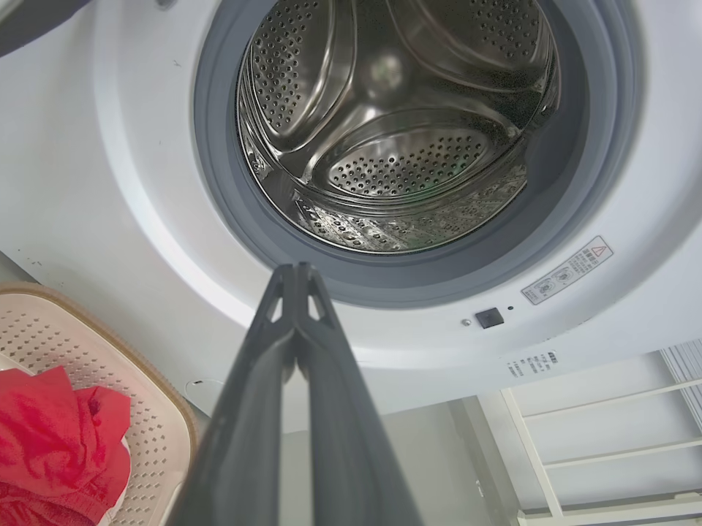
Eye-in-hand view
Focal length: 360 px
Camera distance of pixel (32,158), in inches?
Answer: Roughly 12.2 in
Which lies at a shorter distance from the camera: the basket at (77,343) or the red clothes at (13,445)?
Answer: The red clothes
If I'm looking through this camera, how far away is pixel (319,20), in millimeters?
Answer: Roughly 568 mm
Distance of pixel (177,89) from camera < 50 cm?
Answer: Yes
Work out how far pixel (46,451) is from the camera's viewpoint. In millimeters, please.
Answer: Roughly 304 mm
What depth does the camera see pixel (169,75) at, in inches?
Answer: Roughly 10.9 in
